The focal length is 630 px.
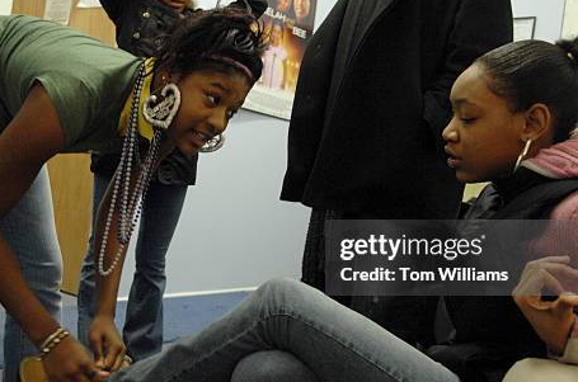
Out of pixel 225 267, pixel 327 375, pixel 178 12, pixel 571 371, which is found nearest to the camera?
pixel 571 371

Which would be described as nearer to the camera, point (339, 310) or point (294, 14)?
point (339, 310)

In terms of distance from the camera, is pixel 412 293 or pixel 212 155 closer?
pixel 412 293

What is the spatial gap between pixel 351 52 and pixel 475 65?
1.17 feet

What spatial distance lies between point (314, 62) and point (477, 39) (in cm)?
33

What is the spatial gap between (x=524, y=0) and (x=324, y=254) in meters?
2.59

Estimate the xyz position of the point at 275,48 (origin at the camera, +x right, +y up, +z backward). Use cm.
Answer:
(-7, 73, -322)

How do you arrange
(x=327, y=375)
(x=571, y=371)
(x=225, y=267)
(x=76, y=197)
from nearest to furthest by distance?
1. (x=571, y=371)
2. (x=327, y=375)
3. (x=76, y=197)
4. (x=225, y=267)

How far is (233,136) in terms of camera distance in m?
3.08

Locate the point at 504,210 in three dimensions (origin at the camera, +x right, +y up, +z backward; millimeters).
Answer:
(281, -25, -845)

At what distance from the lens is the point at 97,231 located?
1.10m

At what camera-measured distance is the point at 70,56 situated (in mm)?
864

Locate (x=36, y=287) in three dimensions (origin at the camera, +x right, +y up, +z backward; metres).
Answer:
(-0.44, -0.17, -1.08)

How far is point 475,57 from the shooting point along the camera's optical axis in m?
1.19

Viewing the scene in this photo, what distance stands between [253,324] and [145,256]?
84cm

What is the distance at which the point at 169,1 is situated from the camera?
1.62 metres

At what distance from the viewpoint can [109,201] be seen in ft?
3.46

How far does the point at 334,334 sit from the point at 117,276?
1.32 ft

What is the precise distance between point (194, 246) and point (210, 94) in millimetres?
2140

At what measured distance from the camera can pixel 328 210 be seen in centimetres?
123

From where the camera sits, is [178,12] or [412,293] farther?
[178,12]

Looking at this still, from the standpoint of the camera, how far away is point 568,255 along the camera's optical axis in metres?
0.72

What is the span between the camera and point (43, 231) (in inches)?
42.8
